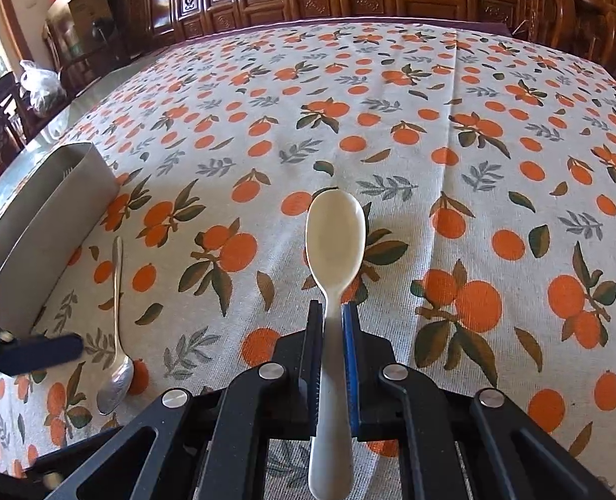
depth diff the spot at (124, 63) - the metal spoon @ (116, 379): 1.197 metres
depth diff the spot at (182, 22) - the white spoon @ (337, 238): 1.072 metres
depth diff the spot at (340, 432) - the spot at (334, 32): -0.345 metres
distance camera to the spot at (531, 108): 0.221 metres
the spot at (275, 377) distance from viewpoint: 0.078 metres
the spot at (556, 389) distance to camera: 0.097 metres
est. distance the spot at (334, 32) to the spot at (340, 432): 0.558 metres
